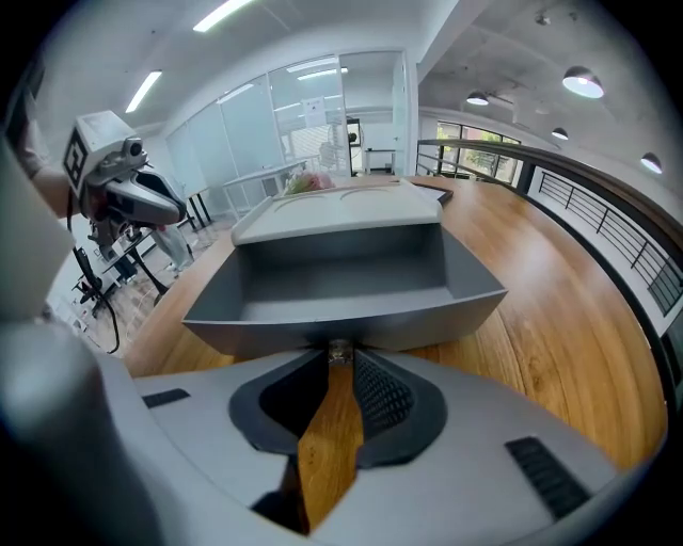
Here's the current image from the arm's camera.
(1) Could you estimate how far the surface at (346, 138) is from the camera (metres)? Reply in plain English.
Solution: The surface at (346, 138) sits about 2.04m away.
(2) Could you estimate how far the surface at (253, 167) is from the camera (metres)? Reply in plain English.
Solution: The surface at (253, 167) sits about 2.44m away.
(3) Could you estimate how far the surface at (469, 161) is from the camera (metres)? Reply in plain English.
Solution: The surface at (469, 161) sits about 3.75m away.
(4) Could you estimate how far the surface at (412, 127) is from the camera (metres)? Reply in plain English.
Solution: The surface at (412, 127) sits about 1.70m away.
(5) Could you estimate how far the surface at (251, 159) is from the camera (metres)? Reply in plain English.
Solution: The surface at (251, 159) sits about 2.34m away.
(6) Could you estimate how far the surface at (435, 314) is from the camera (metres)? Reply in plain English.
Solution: The surface at (435, 314) sits about 0.10m away.
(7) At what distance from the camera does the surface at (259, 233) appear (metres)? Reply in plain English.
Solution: Maybe 0.17m.
